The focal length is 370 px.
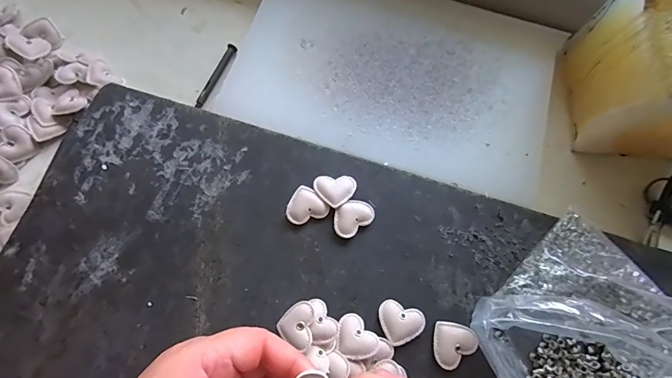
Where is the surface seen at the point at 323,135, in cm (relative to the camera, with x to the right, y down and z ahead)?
(-1.2, -4.8, 33.5)

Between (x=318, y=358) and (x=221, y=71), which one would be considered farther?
(x=221, y=71)

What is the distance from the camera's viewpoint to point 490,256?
30.4 centimetres

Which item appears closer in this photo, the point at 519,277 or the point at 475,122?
the point at 519,277

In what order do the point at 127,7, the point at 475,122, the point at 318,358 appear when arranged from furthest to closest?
the point at 127,7
the point at 475,122
the point at 318,358

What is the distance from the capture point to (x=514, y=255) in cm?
30.4

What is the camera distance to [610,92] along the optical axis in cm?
31.4

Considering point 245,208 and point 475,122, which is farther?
point 475,122

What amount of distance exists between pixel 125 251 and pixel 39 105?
177 mm

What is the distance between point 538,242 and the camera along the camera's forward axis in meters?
0.304

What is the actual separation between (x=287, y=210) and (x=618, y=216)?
301mm

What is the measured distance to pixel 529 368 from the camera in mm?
276

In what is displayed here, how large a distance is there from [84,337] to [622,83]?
0.460 m

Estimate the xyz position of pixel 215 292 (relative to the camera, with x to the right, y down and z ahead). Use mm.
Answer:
(-93, 79, 287)

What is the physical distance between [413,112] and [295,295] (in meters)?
0.193

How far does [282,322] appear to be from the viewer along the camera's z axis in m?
0.279

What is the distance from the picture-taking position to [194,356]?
0.188 m

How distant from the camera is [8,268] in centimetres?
28.6

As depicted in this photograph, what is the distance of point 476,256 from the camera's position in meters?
0.303

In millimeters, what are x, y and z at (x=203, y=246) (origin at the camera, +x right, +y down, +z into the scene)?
(-106, 46, 297)

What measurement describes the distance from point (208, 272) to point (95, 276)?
8.6 cm

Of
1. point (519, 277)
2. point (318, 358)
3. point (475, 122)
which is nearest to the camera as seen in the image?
point (318, 358)

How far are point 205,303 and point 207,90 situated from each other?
0.673ft
